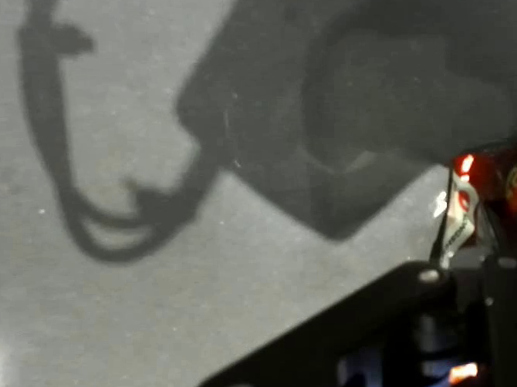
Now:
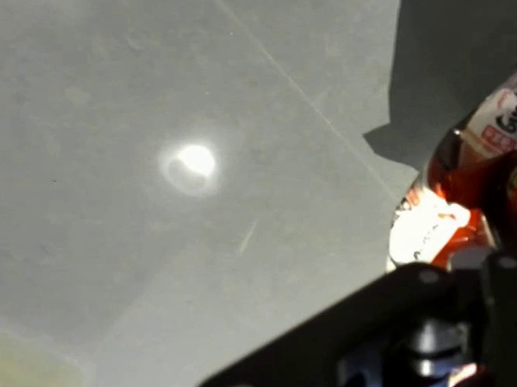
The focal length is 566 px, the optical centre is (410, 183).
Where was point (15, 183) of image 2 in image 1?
out of view
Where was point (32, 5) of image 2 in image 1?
out of view
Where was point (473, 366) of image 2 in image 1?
moved
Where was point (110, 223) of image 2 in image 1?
out of view
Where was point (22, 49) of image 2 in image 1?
out of view
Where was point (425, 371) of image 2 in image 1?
moved
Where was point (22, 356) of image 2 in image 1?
out of view
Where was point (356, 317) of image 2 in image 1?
on the gripper
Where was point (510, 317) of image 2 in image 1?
on the gripper
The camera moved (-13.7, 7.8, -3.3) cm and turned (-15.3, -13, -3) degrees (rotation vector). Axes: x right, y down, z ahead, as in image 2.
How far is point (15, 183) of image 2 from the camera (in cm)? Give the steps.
Match in image 1: out of view, so can't triangulate
Depth ≈ 39.2 cm
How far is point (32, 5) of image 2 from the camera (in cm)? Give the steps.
Match in image 1: out of view, so can't triangulate
Depth ≈ 30.8 cm
